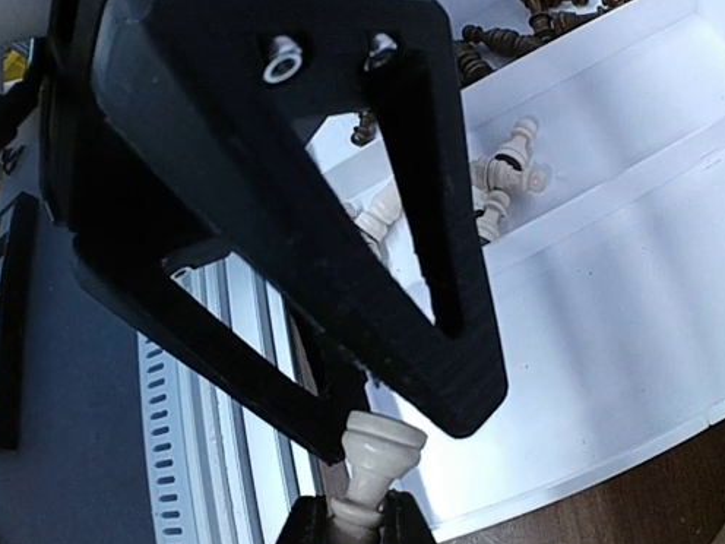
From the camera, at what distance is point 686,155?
18.6 cm

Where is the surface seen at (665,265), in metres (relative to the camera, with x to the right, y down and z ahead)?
(0.134, -0.002, 0.191)

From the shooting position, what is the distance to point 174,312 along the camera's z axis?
9.2 centimetres

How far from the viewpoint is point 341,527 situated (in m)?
0.081

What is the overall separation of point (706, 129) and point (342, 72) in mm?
185

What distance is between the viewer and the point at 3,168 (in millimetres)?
590

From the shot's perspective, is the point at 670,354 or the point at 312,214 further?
the point at 670,354

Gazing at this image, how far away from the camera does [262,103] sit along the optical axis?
6.0 cm

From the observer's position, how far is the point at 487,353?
3.39 inches

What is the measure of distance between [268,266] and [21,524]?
0.469 m

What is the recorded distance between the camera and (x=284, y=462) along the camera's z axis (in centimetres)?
25.0

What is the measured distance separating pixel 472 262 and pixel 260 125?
0.044 m

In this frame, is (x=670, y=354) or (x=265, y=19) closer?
(x=265, y=19)

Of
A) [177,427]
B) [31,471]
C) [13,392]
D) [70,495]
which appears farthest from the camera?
[13,392]

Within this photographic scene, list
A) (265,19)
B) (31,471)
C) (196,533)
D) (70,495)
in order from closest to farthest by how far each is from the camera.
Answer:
(265,19), (196,533), (70,495), (31,471)

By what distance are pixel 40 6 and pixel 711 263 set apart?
24.5 centimetres

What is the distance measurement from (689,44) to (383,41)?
0.780ft

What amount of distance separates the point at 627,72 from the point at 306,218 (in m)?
0.241

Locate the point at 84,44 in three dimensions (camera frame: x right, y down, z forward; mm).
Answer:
(-41, -34, 60)

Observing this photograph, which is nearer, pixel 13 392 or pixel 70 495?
pixel 70 495

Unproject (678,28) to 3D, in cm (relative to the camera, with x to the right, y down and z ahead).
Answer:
(17.9, -13.3, 21.5)

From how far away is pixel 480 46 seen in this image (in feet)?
0.885

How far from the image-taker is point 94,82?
59mm
